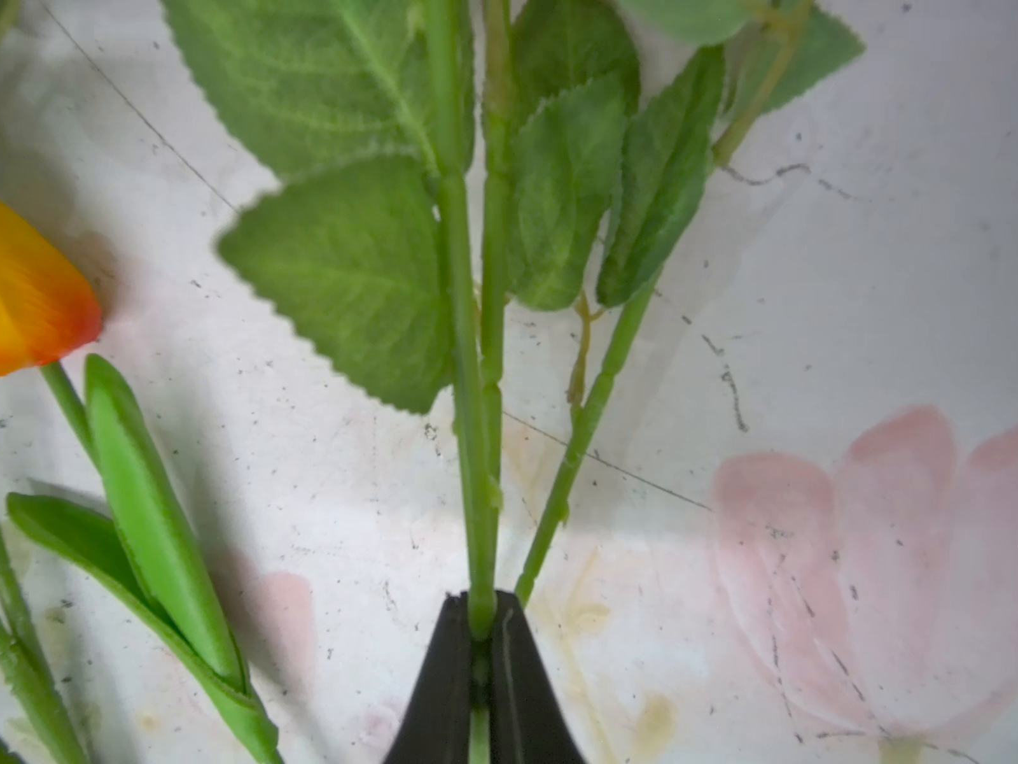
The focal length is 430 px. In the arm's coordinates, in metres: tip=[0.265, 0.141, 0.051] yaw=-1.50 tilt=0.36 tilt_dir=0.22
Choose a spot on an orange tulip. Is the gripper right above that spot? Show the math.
Orange tulip: pixel (4, 300)
Going straight down, the gripper lands at: (478, 617)
Gap right in the image ≈ -0.118 m
Gap up in the image ≈ 0.065 m
Image right, in the arm's axes = (cos(yaw), sin(yaw)) = (cos(-1.50), sin(-1.50)) = (0.071, -0.997)
Image up, in the arm's axes = (-sin(yaw), cos(yaw)) = (0.997, 0.071)
Move = gap right · image right + gap up · image up = -0.118 · (0.071, -0.997) + 0.065 · (0.997, 0.071) = (0.056, 0.122) m
New position = tip + move = (0.265, 0.141) + (0.056, 0.122) = (0.321, 0.263) m
Length of the move = √(0.056² + 0.122²) = 0.134 m
Lined up (within 0.02 m)? 0.134 ≥ 0.02, so no
